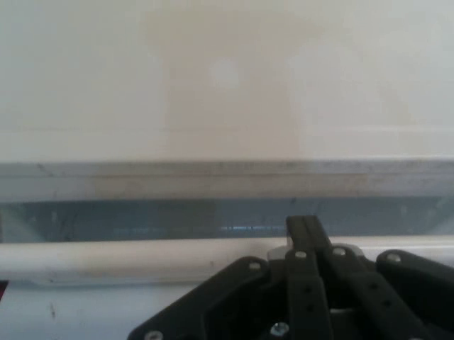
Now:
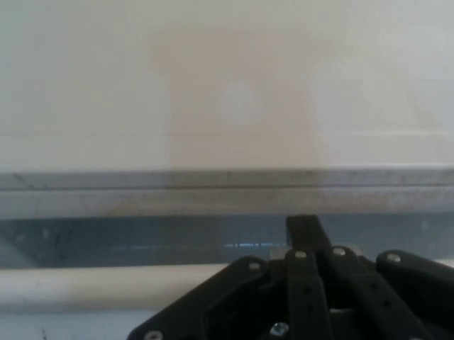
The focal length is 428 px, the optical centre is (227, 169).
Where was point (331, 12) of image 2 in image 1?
[313, 20]
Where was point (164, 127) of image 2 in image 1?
[164, 124]
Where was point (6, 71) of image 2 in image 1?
[25, 74]
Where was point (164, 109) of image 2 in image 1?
[164, 109]
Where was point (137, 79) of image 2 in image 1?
[140, 82]
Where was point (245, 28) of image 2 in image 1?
[236, 35]
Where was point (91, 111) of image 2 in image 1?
[101, 110]
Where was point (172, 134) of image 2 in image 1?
[171, 131]
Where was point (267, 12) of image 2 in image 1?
[255, 20]
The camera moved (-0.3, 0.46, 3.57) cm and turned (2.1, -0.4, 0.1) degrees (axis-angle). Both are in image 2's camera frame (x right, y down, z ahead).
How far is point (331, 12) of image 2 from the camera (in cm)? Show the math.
Match in image 1: (313, 20)
Lens distortion: small
Corrected for the turn = (313, 20) rotated by (-2.1, 0.4, -0.1) degrees = (315, 37)
Disparity in y = 37 − 12 = 25 px
Pixels from centre = 37 − 169 = -132 px
Depth = (focal length × move down − pixels from centre × move ahead) ÷ disparity = (428 × 0.46 − (-132) × 3.57) ÷ 25 = (196.88 − (-471.24)) ÷ 25 = 668.12 ÷ 25 = 26.7 cm
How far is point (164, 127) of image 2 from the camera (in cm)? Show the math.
Match in image 1: (164, 124)
Lens distortion: small
Corrected for the turn = (164, 124) rotated by (-2.1, 0.4, -0.1) degrees = (167, 140)
Disparity in y = 140 − 127 = 13 px
Pixels from centre = 140 − 169 = -29 px
Depth = (focal length × move down − pixels from centre × move ahead) ÷ disparity = (428 × 0.46 − (-29) × 3.57) ÷ 13 = (196.88 − (-103.53)) ÷ 13 = 300.41 ÷ 13 = 23.1 cm
